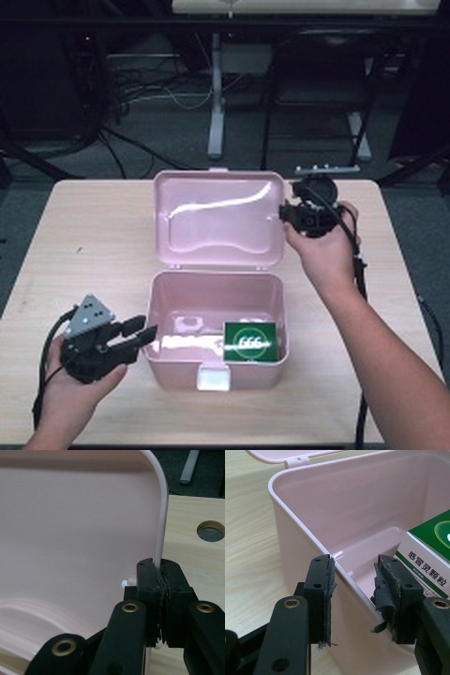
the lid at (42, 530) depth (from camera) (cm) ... 19.3
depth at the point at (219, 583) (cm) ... 28.5
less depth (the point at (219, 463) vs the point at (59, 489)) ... point at (59, 489)
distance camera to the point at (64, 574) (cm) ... 19.0
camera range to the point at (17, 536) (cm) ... 20.6
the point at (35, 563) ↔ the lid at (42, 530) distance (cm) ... 3.3
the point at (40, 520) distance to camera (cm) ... 19.2
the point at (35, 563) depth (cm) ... 20.2
